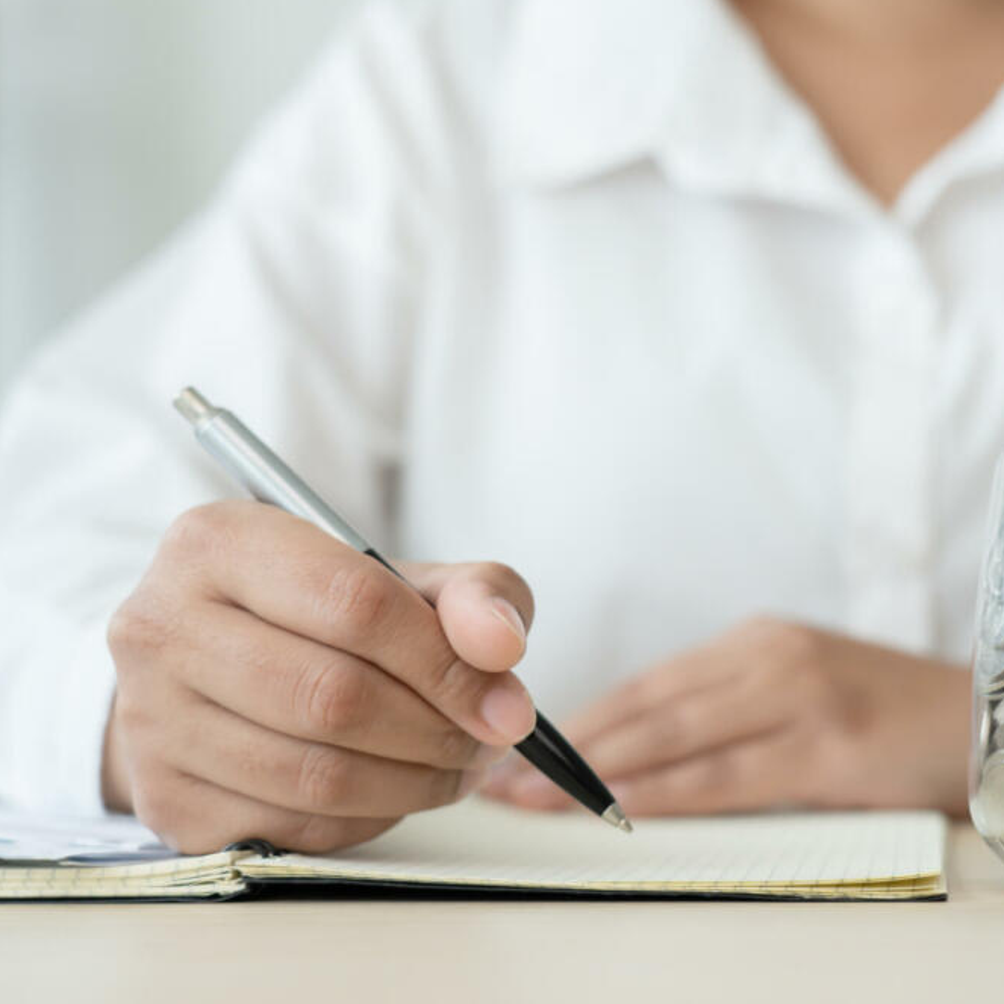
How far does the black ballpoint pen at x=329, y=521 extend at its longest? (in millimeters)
153 mm
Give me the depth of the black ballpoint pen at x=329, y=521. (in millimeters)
552 mm
